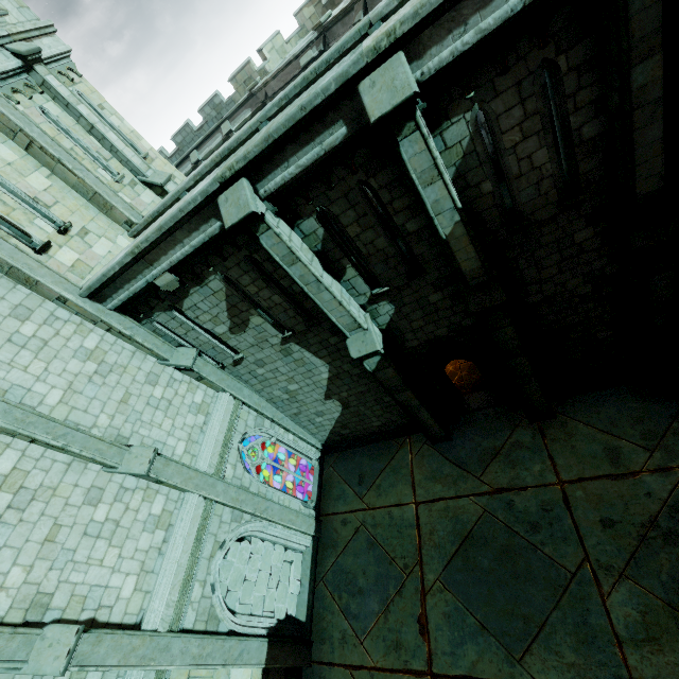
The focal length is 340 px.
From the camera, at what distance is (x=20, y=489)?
6.79 metres

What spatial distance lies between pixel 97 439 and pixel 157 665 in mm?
4899

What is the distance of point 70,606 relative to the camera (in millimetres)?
6711

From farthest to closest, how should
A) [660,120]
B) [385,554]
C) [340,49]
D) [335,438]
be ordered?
[335,438]
[385,554]
[340,49]
[660,120]

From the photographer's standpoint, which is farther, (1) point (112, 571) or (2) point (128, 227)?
(2) point (128, 227)

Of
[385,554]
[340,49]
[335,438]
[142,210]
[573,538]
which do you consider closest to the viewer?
[340,49]

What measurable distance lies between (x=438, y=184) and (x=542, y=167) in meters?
1.96

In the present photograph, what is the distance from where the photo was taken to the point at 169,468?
28.6ft

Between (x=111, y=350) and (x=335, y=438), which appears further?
(x=335, y=438)

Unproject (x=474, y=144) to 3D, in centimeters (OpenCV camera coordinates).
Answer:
(236, -340, 593)

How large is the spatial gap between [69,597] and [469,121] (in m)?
11.6

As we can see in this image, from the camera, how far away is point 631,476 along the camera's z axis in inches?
334

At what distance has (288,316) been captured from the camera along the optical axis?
9.36 meters

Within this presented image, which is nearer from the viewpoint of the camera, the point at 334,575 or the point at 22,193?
the point at 22,193

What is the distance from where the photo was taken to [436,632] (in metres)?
8.93

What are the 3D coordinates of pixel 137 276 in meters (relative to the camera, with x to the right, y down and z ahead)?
(-4.92, -1.54, 8.26)

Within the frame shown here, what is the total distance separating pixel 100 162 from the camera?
444 inches

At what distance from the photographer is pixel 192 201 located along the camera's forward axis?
6.57 m

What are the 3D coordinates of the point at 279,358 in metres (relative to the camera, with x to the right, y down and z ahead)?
(-1.89, 0.59, 10.72)

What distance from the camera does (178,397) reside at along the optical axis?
10.2m

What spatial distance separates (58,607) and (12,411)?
3925 millimetres

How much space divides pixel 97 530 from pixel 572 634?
1077 centimetres

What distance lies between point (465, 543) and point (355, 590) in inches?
151
